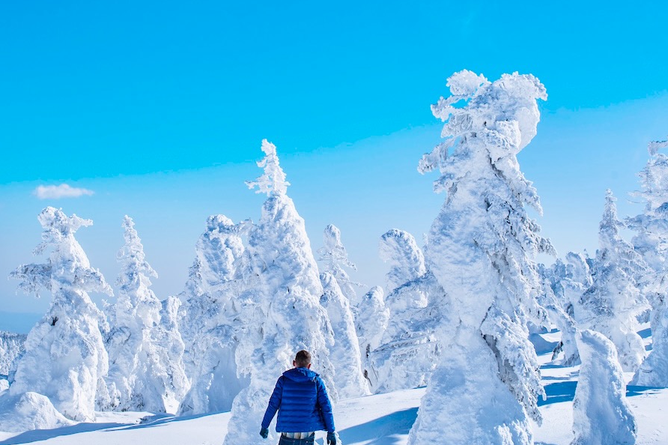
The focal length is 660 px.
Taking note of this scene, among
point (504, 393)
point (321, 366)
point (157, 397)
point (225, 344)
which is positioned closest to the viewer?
point (504, 393)

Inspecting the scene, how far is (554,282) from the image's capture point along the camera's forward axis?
236 ft

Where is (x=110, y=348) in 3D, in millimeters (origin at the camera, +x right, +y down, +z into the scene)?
(-14248, 8029, 41303)

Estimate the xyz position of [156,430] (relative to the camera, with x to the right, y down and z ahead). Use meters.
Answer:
(-6.77, 7.92, 24.95)

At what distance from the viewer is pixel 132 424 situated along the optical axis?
2909cm

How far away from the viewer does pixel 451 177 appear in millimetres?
14217

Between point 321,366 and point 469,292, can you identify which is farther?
point 321,366

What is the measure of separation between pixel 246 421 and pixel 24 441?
13432 mm

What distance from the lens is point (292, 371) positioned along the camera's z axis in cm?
815

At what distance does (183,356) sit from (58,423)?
22.8 metres

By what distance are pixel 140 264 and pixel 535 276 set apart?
3066 centimetres

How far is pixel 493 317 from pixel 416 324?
5.43 ft

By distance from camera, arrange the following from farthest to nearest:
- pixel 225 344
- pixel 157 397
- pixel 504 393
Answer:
pixel 157 397 → pixel 225 344 → pixel 504 393

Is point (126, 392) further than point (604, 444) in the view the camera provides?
Yes

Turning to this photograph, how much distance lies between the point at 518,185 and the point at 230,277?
2177 centimetres

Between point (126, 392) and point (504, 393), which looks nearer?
point (504, 393)

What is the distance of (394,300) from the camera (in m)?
15.1

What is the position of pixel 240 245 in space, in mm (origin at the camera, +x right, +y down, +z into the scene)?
(-5263, 1266, 36394)

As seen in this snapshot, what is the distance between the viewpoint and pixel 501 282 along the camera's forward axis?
14.1 meters

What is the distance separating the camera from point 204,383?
104 feet

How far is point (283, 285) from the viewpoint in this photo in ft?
58.6

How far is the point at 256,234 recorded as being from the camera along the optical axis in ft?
60.8

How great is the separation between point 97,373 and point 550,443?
23.7 meters
